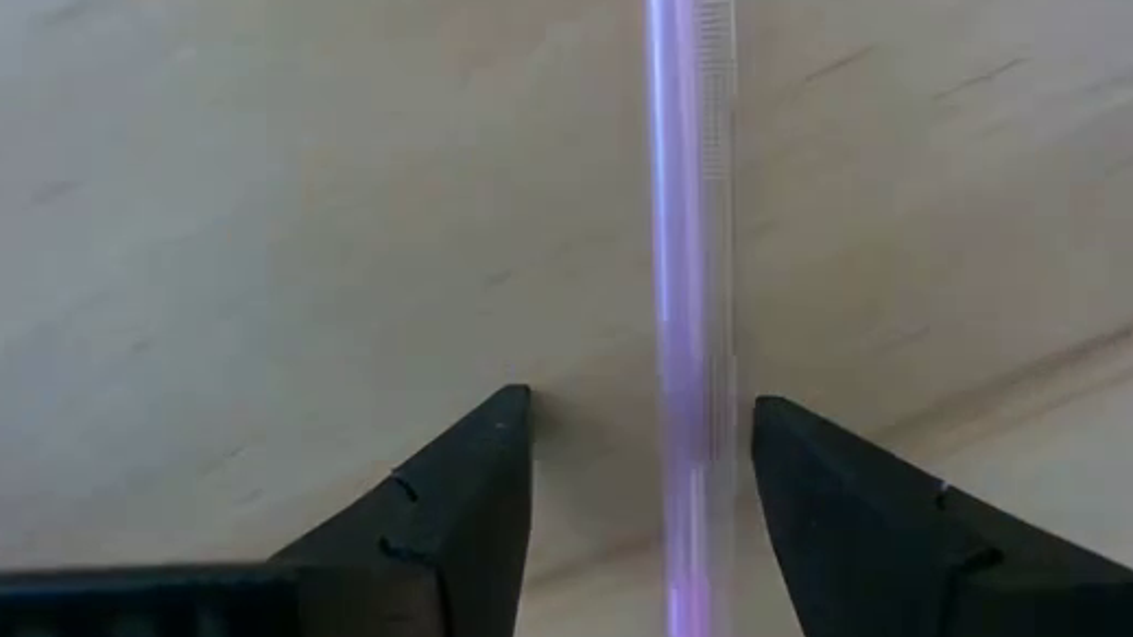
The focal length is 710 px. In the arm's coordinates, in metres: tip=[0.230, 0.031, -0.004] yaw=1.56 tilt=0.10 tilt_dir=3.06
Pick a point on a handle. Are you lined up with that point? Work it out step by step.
Handle: at (682, 273)
Going straight down, the gripper lands at: (652, 423)
Error right in the picture ≈ 0.003 m
Error up in the picture ≈ 0.025 m
Picture right, in the arm's axes = (cos(yaw), sin(yaw)) = (cos(1.56), sin(1.56)) = (0.011, 1.000)
Picture up, in the arm's axes = (-sin(yaw), cos(yaw)) = (-1.000, 0.011)
Move = error right · picture right + error up · picture up = 0.003 · (0.011, 1.000) + 0.025 · (-1.000, 0.011) = (-0.025, 0.003) m
New position = tip + move = (0.230, 0.031) + (-0.025, 0.003) = (0.205, 0.034) m
Distance to move = √((-0.025)² + 0.003²) = 0.025 m
Lined up (within 0.02 m)? 0.025 ≥ 0.02, so no
